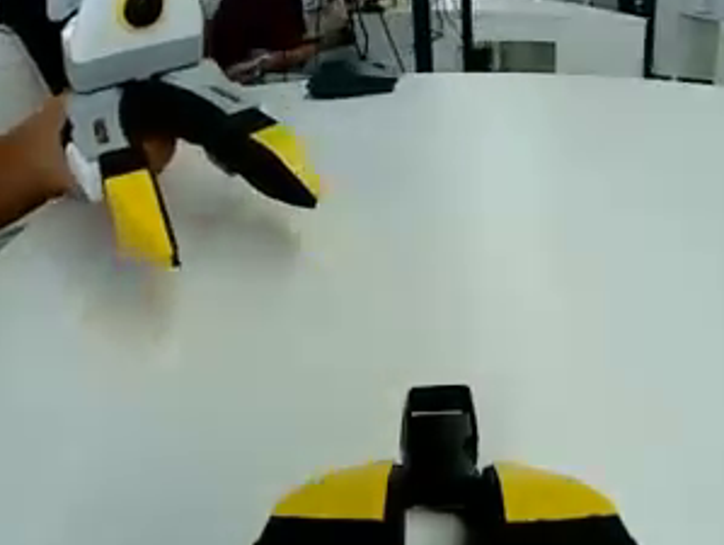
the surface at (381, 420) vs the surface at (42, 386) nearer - The surface at (381, 420)
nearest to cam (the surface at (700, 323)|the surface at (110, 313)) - The surface at (700, 323)
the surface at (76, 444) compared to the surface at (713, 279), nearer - The surface at (76, 444)
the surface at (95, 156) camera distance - 221 mm
